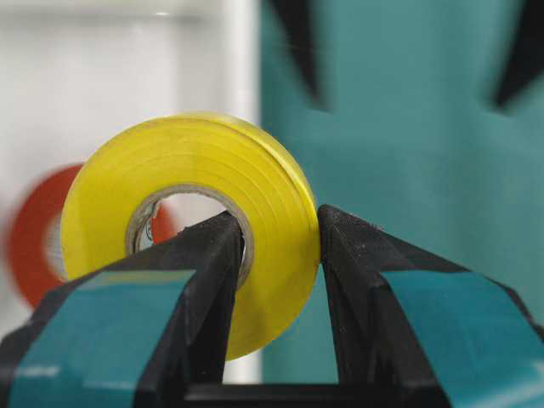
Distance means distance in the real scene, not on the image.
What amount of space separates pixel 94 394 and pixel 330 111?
217 millimetres

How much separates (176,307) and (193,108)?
19.5cm

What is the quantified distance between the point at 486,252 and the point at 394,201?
1.91 inches

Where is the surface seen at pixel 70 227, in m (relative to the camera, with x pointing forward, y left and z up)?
(0.133, 0.048, -0.007)

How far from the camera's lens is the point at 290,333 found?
0.817ft

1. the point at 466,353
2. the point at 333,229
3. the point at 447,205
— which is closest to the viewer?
the point at 466,353

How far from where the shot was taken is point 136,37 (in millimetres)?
267

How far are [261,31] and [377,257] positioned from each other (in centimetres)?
19.6

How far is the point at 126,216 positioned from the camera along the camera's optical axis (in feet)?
0.43

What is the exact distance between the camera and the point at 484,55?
265mm

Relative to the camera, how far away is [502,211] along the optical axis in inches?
10.04

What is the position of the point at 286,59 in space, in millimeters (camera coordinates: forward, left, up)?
(267, -11, 70)

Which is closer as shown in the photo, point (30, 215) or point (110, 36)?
point (30, 215)

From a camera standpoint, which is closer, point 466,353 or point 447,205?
point 466,353

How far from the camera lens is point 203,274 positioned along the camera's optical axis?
9.1 centimetres

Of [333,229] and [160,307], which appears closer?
[160,307]

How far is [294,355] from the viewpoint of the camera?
24.8 centimetres

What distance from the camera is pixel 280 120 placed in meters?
0.26

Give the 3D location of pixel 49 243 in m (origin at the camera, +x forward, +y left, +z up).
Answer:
(0.235, 0.093, -0.019)

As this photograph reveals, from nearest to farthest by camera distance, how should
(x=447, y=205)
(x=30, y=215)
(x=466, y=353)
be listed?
(x=466, y=353), (x=30, y=215), (x=447, y=205)

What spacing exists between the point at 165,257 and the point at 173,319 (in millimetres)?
25

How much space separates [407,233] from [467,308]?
0.597 ft

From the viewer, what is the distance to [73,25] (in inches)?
10.56
